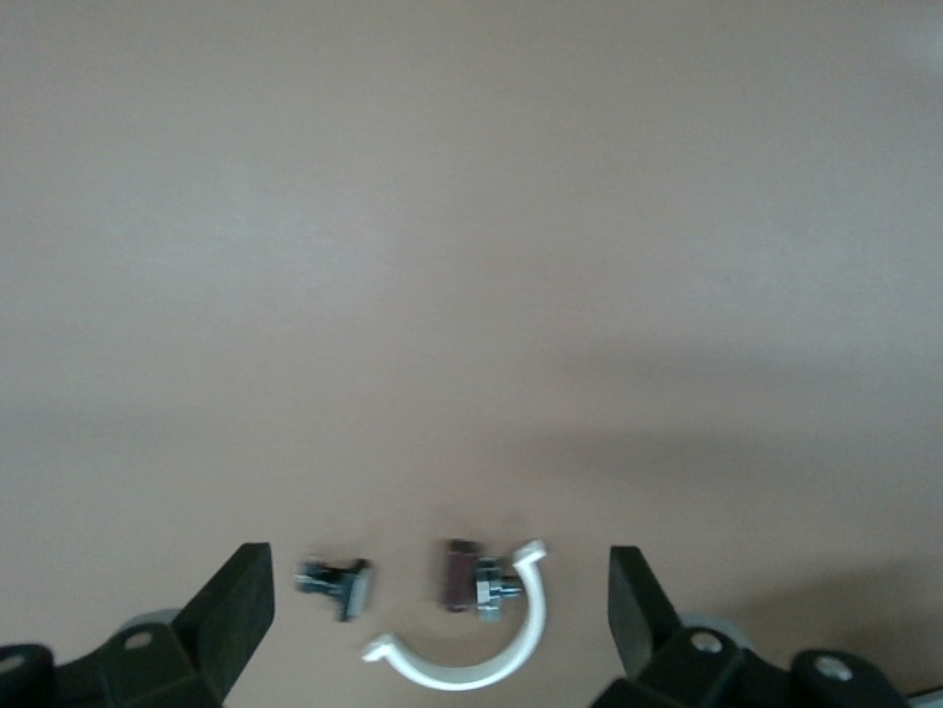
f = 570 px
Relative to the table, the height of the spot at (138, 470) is 0.0 cm.
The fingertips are 37.4 cm off the table.
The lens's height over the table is 53.0 cm.
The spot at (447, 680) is 1.9 cm above the table.
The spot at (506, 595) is 1.7 cm above the table.
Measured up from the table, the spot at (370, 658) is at 2.1 cm.
